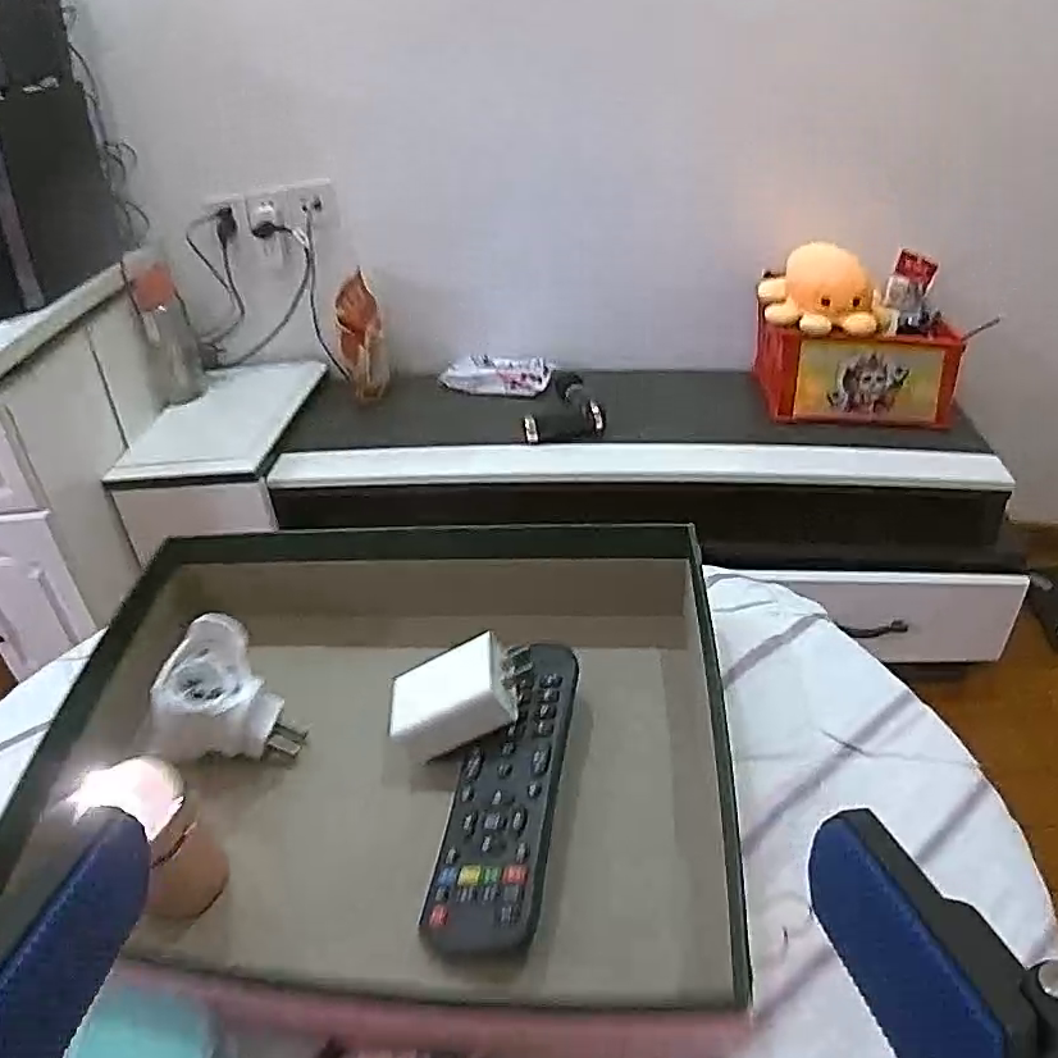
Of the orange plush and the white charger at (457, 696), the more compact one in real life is the white charger.
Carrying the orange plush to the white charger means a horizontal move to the left in the frame.
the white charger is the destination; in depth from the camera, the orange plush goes closer
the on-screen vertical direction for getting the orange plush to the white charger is down
